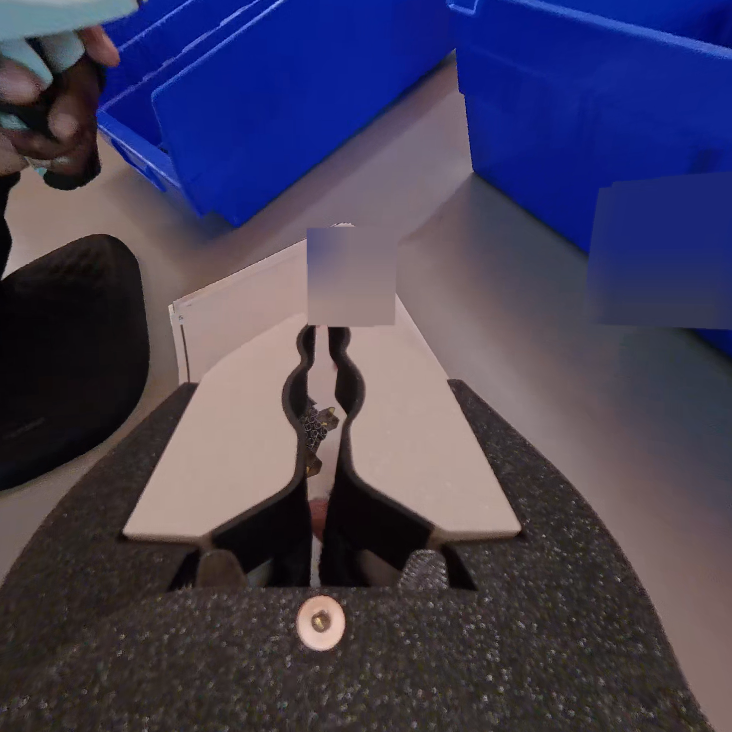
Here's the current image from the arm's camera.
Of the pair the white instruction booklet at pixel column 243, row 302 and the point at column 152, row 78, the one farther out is the point at column 152, row 78.
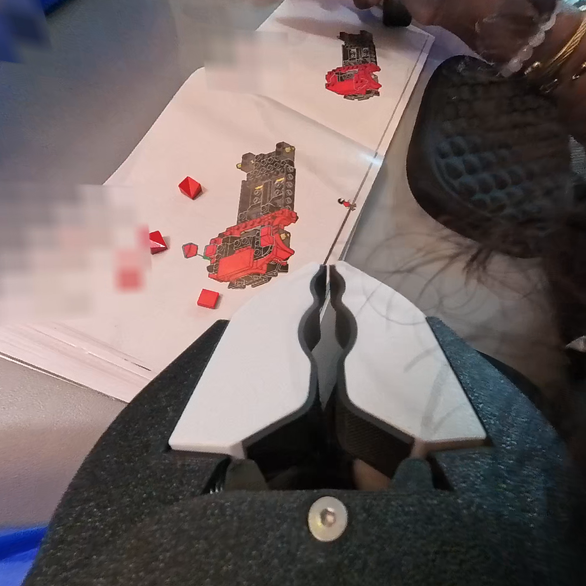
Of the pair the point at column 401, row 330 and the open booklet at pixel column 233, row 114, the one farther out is the open booklet at pixel column 233, row 114.
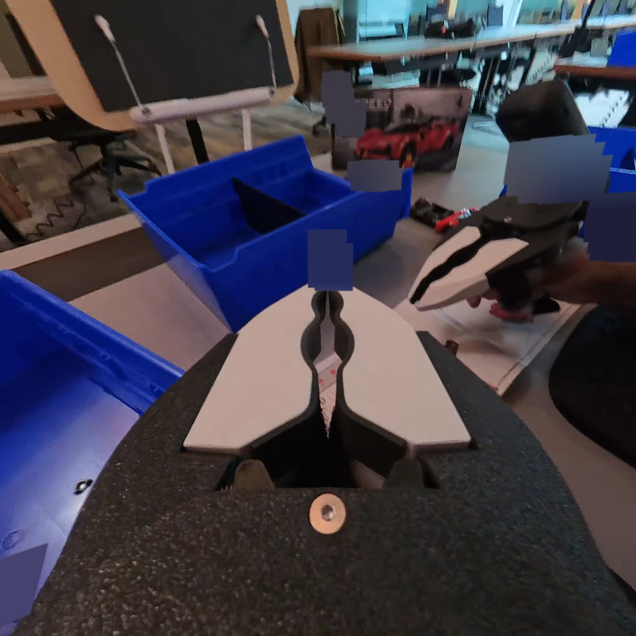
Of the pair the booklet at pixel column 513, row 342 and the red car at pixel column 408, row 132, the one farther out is the red car.
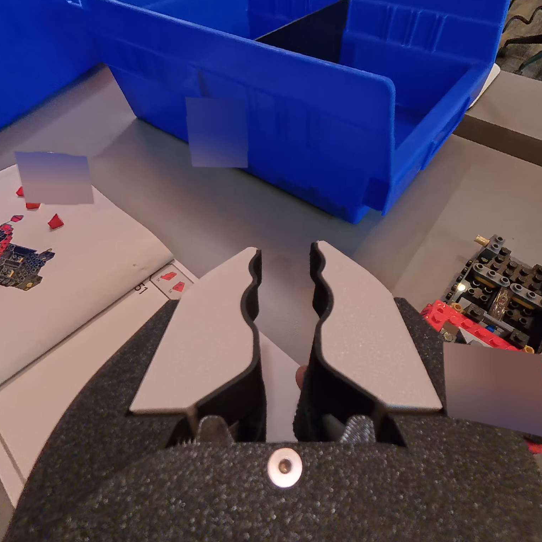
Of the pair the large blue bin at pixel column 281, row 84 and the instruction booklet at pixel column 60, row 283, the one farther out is the instruction booklet.
